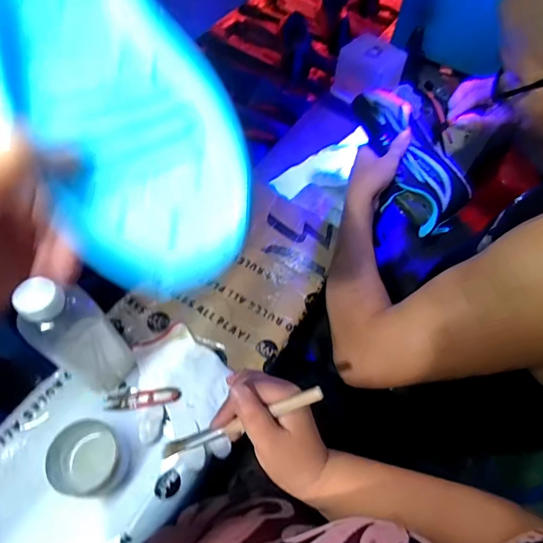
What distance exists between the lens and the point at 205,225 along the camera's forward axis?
0.578 ft

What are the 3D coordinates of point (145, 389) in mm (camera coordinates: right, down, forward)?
(-173, 162, 566)

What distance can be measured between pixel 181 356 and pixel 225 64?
83.7 centimetres

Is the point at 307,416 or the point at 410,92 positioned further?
the point at 410,92

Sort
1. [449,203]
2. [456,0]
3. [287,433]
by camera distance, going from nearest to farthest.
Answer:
1. [287,433]
2. [449,203]
3. [456,0]

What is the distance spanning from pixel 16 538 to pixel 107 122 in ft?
1.743

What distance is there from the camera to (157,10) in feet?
0.638

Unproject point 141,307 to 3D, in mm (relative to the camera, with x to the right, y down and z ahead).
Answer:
(-203, 56, 644)

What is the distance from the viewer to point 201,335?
24.39 inches

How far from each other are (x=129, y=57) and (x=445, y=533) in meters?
0.398

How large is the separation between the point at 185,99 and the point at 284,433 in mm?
268

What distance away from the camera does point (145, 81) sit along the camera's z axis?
0.198 m

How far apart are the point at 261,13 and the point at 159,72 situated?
4.054 feet

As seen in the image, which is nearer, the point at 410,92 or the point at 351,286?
the point at 351,286

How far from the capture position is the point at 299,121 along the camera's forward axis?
934mm

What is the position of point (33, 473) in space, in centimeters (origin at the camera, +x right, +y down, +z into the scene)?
(-29.7, 25.1, 51.4)

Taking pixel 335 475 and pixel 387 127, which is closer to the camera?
pixel 335 475

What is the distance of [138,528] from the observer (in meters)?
0.491

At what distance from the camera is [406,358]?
0.438 metres

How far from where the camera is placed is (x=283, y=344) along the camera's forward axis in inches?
24.64

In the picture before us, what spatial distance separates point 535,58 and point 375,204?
0.274 meters

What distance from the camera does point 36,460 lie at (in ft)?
1.704

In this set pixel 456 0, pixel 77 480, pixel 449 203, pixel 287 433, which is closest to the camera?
pixel 287 433
